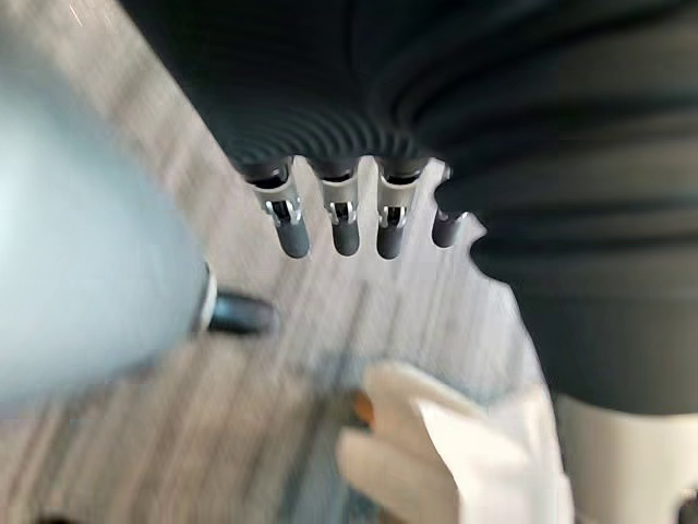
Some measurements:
| viewer distance to the spot at (579, 30) | 4.3 cm |
| shallower of the spot at (344, 228) and the spot at (302, 341) | the spot at (344, 228) |
| distant one of the spot at (399, 134), the spot at (244, 461) | the spot at (244, 461) |
| 3D dist the spot at (612, 449) to the spot at (399, 134) | 8.2 cm |
| camera-to-spot at (612, 449) distance | 6.7 cm |
| d(the spot at (344, 228), the spot at (302, 341)) | 42.9 cm |
| the spot at (223, 58) distance to camera | 6.5 cm |
